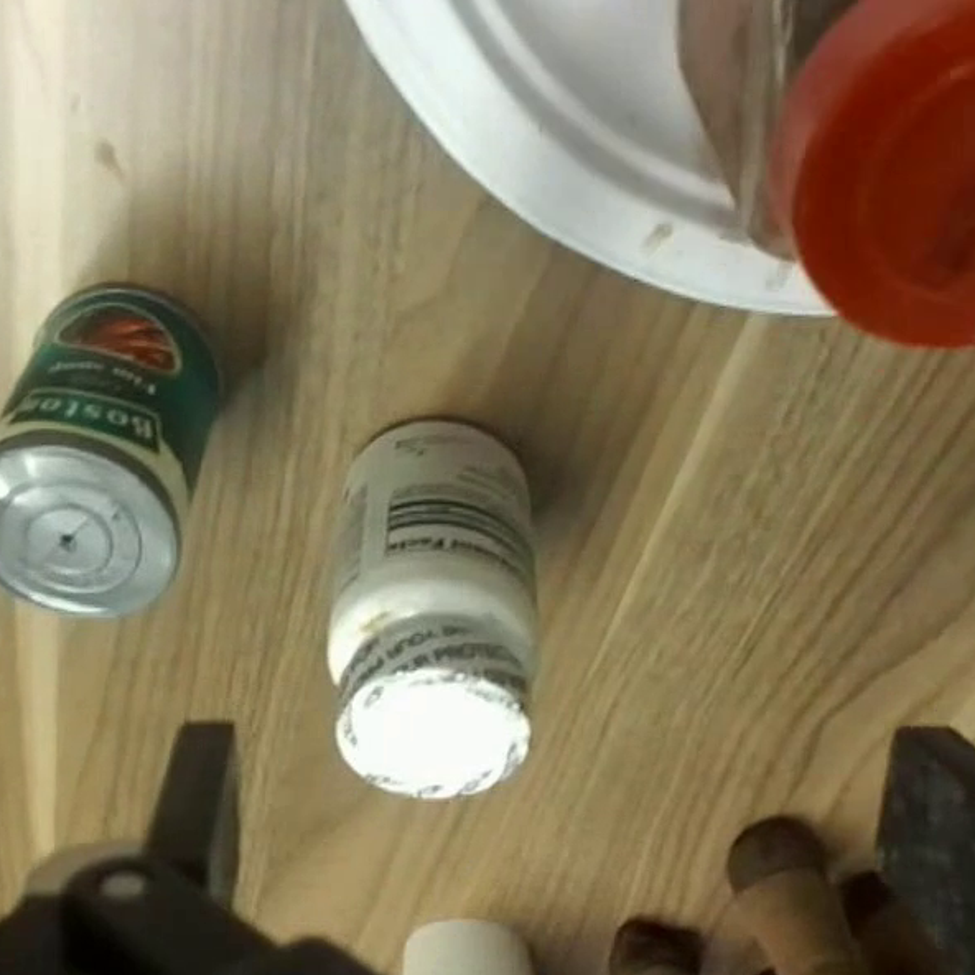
Could a parallel gripper set to 0.025 meters close around the white cylindrical plastic bottle at x=430, y=653?
A. No
B. Yes
A

How long is the white cylindrical plastic bottle at x=430, y=653, measured along its longest visible side?
A. 0.021 meters
B. 0.043 meters
C. 0.089 meters
D. 0.184 meters
C

